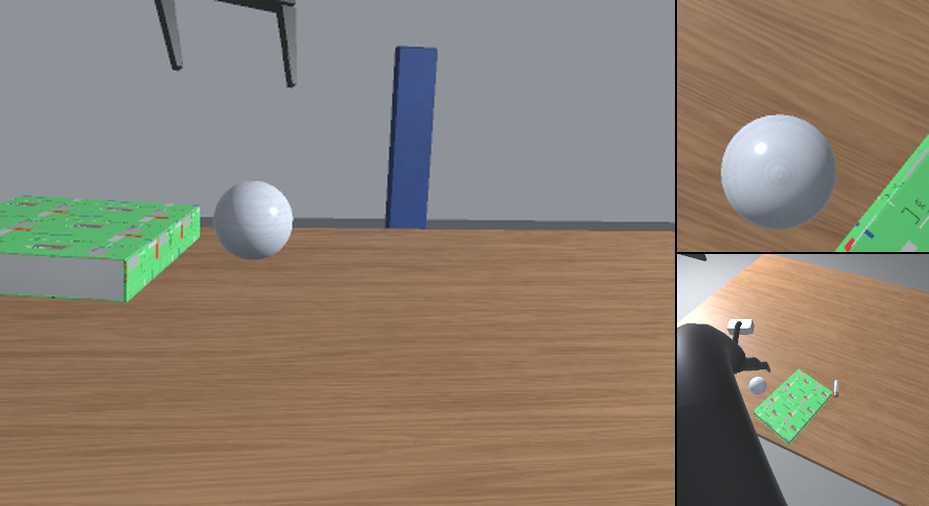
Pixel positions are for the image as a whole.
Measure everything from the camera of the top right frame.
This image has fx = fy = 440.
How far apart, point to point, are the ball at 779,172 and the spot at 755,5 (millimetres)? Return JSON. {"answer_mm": 128}
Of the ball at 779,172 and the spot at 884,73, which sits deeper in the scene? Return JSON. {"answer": "spot at 884,73"}
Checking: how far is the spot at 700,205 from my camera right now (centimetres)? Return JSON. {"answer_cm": 28.8}
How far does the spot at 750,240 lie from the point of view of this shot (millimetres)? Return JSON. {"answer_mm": 288}
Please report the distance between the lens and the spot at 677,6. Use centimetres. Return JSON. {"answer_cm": 29.6}
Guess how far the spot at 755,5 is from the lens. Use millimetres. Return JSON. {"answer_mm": 299}
